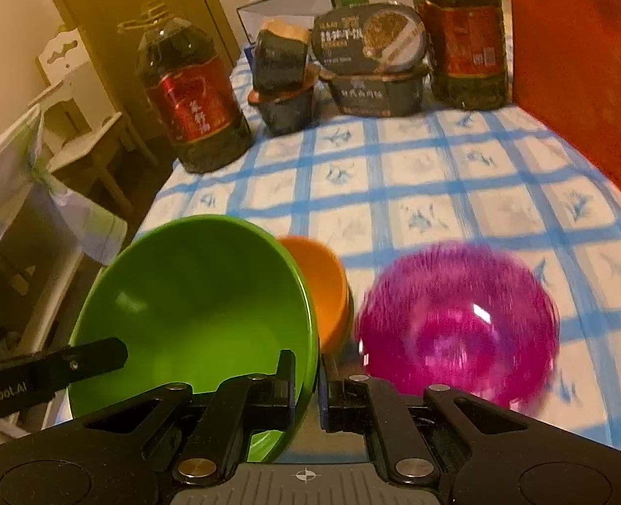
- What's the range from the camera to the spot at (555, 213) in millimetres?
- 398 millimetres.
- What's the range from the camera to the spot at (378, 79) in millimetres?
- 582 millimetres.
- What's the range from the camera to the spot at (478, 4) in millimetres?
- 457 millimetres.
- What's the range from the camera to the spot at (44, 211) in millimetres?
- 874 millimetres.
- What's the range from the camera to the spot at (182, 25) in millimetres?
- 532 millimetres.
